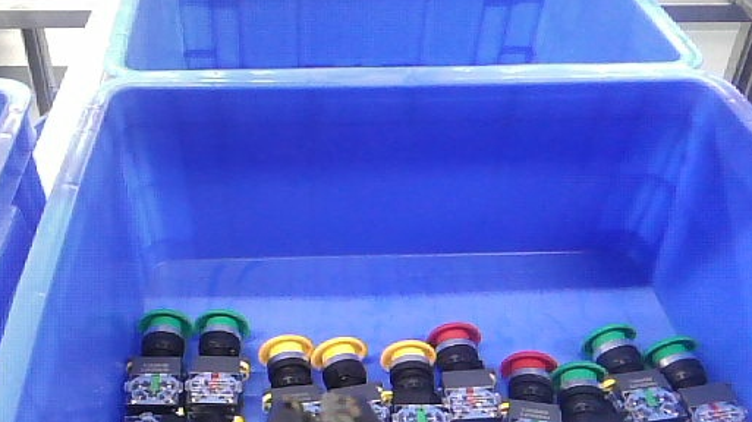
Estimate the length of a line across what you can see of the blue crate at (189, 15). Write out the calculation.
Physical size ≈ 42.7 cm
Opposite edges: (117, 18), (665, 14)
Apparent size = √((665 − 117)² + (18 − 14)²) = 548 px
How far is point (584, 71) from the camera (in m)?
0.50
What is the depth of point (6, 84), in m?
0.48
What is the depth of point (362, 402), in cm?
11.3
